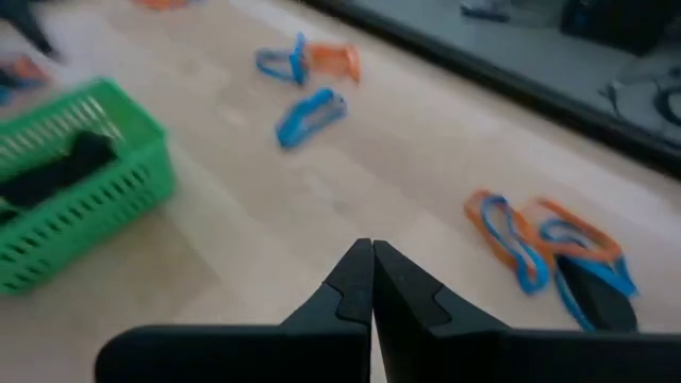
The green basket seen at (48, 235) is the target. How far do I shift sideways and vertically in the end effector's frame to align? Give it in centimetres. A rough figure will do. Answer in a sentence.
The gripper should go 20 cm left and 4 cm down.

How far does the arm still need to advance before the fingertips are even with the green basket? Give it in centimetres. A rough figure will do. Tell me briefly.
9 cm or so.

